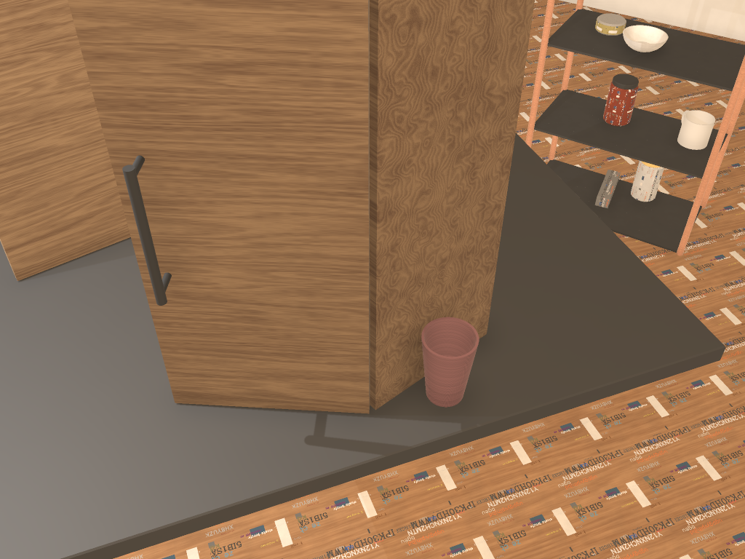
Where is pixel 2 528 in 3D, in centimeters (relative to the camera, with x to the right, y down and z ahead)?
(-39.6, 26.6, 83.1)

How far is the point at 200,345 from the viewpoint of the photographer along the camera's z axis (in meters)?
0.88

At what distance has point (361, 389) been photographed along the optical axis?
0.91 metres

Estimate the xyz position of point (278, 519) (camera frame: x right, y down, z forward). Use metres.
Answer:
(-0.211, 0.537, 1.738)

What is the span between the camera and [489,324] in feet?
3.47

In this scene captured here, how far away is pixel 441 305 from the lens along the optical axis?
3.030 ft

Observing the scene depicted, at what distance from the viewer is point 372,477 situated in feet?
5.97

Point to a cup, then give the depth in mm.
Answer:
[444, 369], 896 mm

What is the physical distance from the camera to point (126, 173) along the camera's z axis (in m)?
0.68

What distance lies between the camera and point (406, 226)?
79.2 cm

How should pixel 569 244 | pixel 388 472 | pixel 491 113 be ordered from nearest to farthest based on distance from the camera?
pixel 491 113 → pixel 569 244 → pixel 388 472

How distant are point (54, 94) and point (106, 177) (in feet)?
0.48

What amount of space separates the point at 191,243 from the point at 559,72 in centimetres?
285.1

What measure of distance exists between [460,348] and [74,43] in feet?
2.02

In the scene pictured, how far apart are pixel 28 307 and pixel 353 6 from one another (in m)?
0.71

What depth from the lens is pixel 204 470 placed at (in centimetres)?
88.5

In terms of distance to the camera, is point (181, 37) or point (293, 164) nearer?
point (181, 37)

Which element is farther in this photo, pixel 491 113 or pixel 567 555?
pixel 567 555
